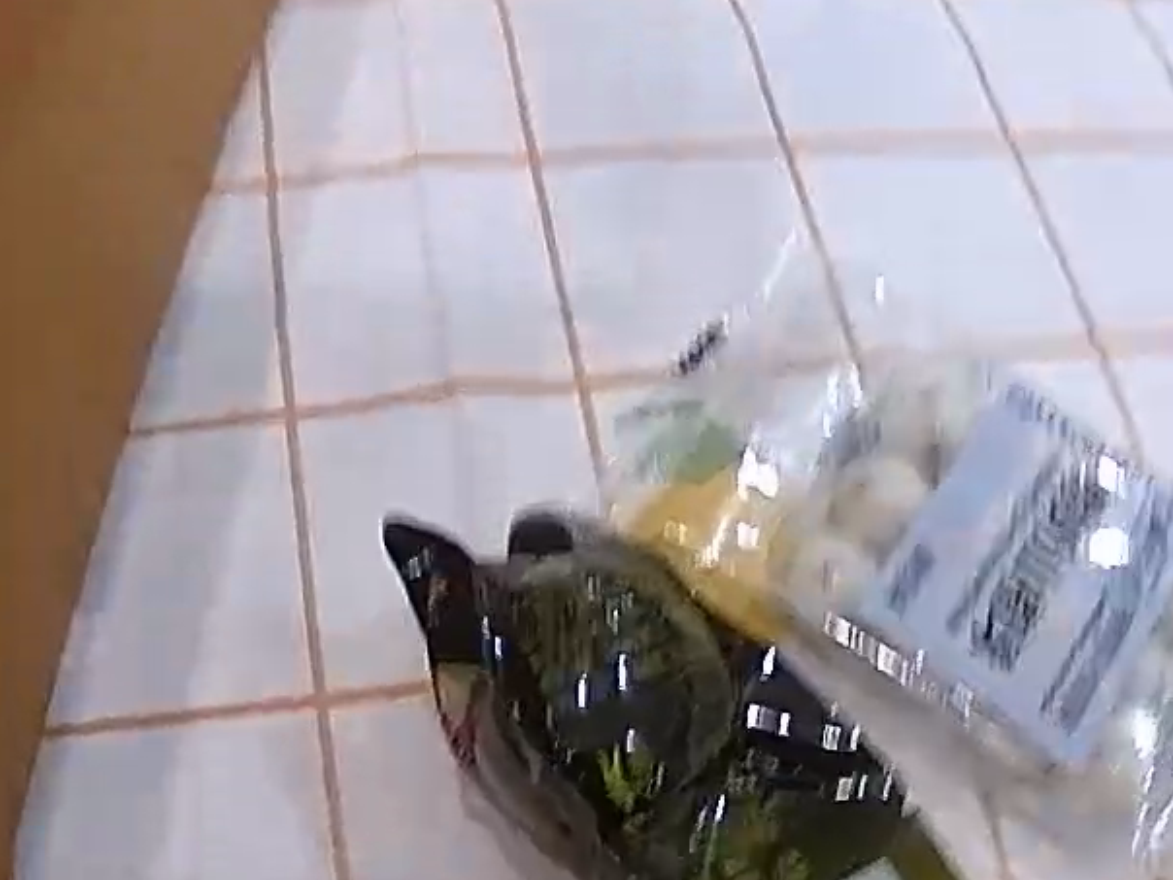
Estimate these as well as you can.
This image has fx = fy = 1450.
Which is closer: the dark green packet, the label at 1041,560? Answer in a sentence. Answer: Of the label at 1041,560 and the dark green packet, the one nearer the lens is the dark green packet.
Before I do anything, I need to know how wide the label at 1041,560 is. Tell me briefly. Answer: Measured across, the label at 1041,560 comes to 1.5 inches.
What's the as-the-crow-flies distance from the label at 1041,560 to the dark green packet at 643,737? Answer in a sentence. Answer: distance from the label at 1041,560 to the dark green packet at 643,737 is roughly 2.9 inches
